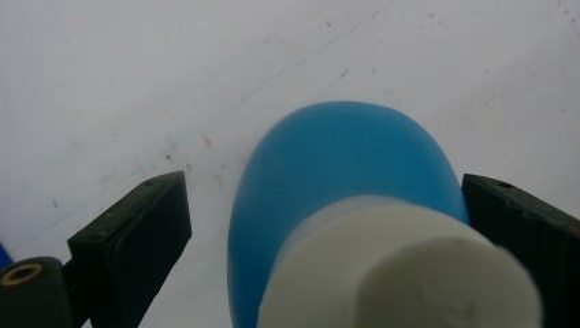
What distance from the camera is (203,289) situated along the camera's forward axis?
223 millimetres

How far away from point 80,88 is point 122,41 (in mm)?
47

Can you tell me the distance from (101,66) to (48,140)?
69 mm

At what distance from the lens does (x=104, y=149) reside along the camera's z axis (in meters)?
0.221

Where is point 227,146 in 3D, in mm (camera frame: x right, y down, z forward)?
(-45, -13, 221)

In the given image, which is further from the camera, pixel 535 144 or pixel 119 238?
pixel 535 144

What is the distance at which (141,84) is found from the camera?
0.220m

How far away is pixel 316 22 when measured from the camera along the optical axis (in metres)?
0.219

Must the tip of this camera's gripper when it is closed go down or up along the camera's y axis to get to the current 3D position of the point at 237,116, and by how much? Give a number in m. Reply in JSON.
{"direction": "up", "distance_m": 0.042}

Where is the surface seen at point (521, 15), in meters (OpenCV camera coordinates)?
(0.173, -0.110, 0.218)

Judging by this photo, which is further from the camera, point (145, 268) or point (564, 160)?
point (564, 160)

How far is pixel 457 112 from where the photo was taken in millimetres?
219

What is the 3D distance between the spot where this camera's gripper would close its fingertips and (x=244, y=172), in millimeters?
113

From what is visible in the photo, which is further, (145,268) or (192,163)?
(192,163)

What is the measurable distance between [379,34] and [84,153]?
239 mm

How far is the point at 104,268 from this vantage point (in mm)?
60

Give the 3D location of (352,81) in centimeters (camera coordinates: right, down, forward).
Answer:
(4.7, -6.1, 21.9)

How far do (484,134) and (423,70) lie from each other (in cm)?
6.7

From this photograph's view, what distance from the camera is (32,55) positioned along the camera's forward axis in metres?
0.220

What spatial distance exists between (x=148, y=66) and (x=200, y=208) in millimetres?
113

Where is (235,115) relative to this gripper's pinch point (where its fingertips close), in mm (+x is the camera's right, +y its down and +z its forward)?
(-50, -43, 108)

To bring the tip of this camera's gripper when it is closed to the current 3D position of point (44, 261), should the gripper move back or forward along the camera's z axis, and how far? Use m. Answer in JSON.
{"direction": "back", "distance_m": 0.051}

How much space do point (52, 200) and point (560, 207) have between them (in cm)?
38.2

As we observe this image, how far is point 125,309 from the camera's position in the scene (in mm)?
64

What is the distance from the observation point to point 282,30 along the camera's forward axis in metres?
0.219
